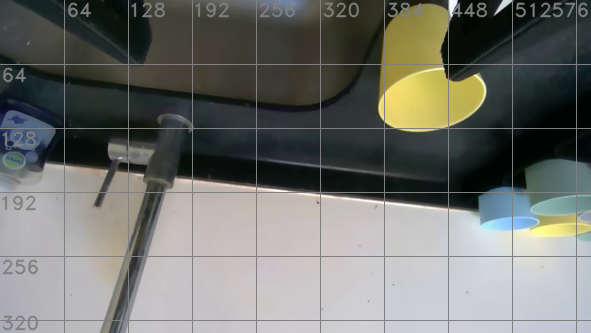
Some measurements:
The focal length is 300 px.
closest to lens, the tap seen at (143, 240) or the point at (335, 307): tap seen at (143, 240)
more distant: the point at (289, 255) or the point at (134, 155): point at (289, 255)
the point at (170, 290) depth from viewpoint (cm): 42
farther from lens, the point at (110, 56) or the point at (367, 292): point at (367, 292)
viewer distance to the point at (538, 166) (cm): 39
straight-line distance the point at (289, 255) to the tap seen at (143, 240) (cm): 21
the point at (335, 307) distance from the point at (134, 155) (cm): 35
